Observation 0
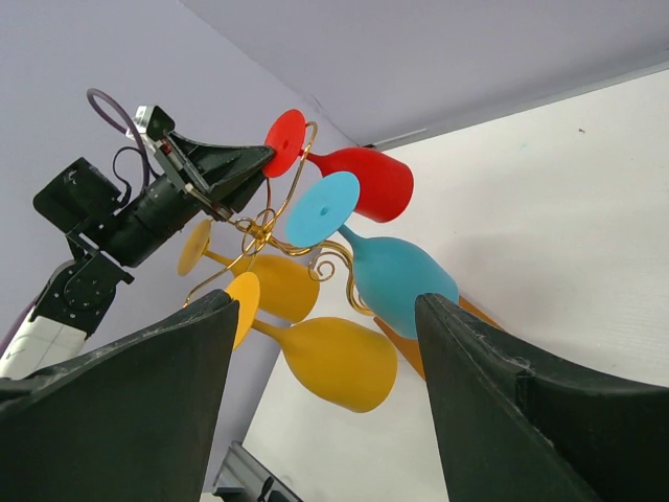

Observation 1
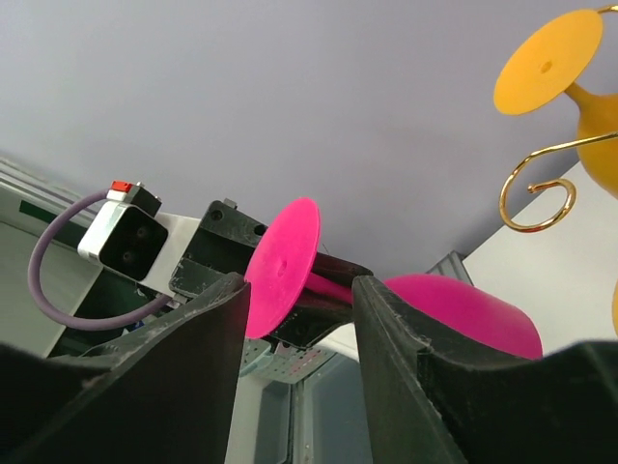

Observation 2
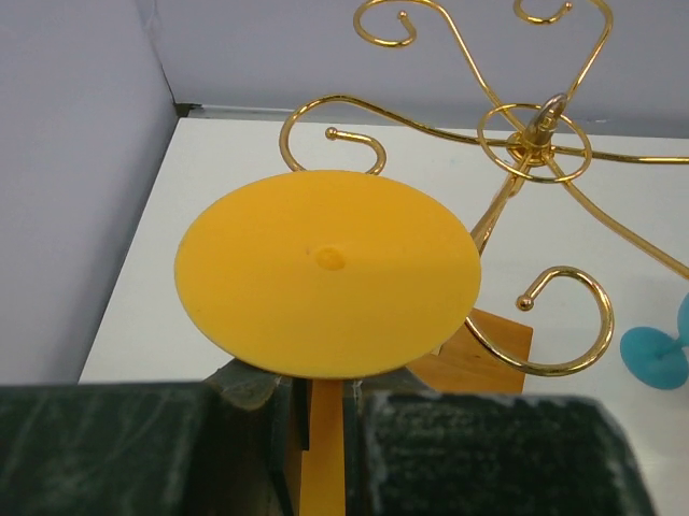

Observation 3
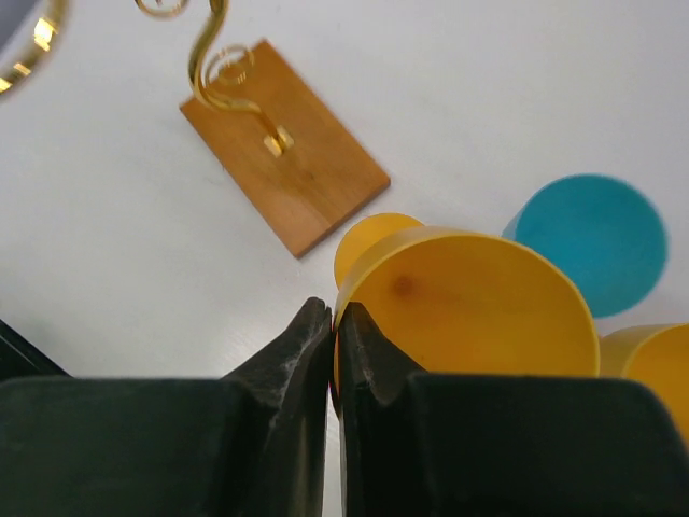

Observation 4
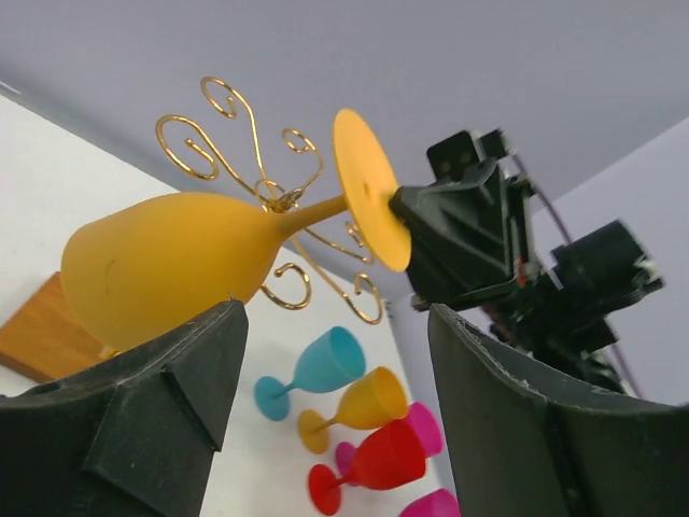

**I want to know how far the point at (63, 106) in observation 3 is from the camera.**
About 49.7 cm

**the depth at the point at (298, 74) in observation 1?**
About 54.3 cm

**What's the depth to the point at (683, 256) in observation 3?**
About 38.0 cm

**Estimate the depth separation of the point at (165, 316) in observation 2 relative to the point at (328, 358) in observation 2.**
About 42.6 cm

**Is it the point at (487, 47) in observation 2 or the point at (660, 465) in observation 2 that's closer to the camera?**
The point at (660, 465) in observation 2

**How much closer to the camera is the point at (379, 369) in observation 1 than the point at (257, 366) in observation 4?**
58.9 cm

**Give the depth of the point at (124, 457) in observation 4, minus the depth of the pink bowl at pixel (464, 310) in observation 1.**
-14.7 cm

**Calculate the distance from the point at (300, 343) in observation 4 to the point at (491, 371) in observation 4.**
About 74.1 cm

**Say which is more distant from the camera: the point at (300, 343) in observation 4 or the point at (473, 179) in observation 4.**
The point at (300, 343) in observation 4

